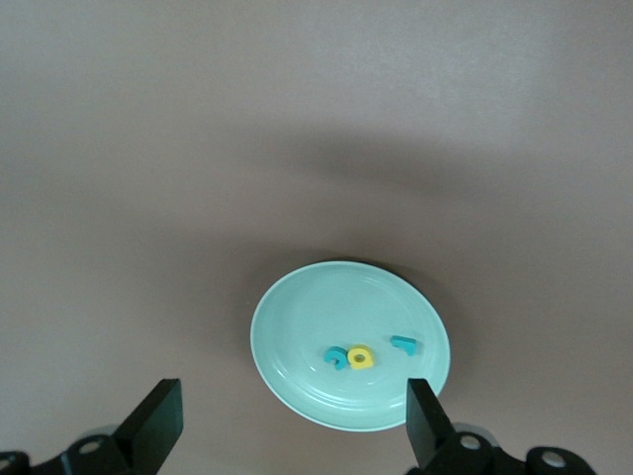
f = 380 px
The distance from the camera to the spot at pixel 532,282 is 13.6 in.
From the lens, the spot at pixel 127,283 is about 17.3 in away.
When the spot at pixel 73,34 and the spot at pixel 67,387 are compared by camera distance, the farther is the spot at pixel 67,387.
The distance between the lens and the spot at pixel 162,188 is 15.2 in.
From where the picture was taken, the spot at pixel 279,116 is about 13.4 in away.
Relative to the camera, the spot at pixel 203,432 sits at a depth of 19.7 in.
